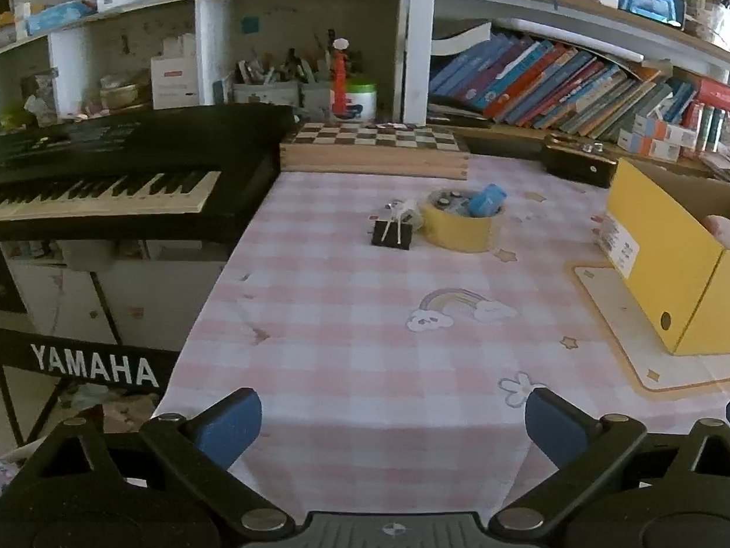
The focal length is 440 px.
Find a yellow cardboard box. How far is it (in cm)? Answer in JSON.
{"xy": [707, 297], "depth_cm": 30.3}
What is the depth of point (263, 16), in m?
0.848
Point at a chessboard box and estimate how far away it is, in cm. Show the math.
Position in the image: (350, 147)
Endpoints: (281, 144), (469, 153)
Size in the image = √((469 − 281)² + (153 − 144)²) = 188 px
Physical size ≈ 28.1 cm
Distance = focal length × physical size / size in the image = 440 × 28.1 / 188 = 65.8 cm
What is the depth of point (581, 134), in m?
0.822
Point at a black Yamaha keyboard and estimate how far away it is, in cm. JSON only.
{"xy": [169, 173], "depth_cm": 58.2}
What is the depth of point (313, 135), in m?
0.644
